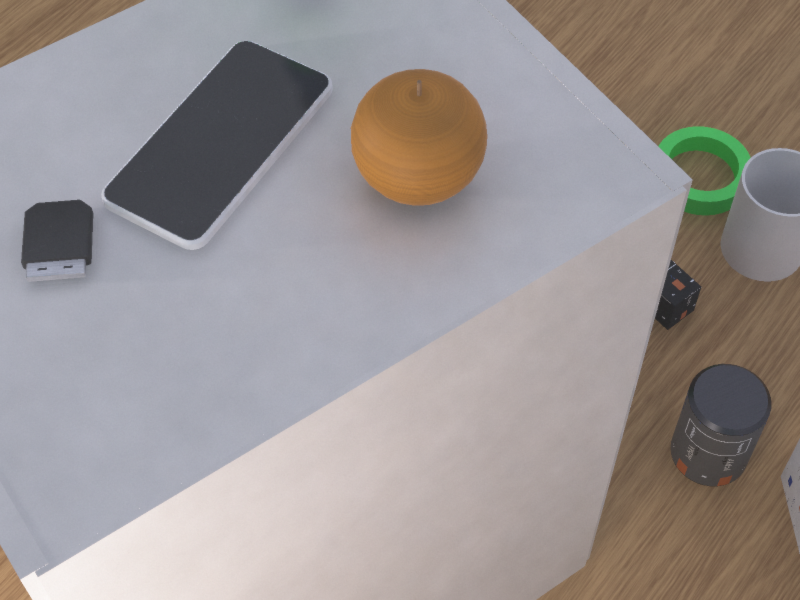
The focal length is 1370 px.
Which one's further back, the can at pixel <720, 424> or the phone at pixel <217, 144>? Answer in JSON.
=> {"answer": "can"}
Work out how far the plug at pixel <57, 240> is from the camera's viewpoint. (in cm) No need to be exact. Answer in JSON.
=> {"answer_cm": 76}
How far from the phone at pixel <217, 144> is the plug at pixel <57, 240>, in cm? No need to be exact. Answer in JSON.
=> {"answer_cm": 11}
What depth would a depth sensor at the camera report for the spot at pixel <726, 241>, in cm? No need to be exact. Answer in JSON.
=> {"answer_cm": 143}
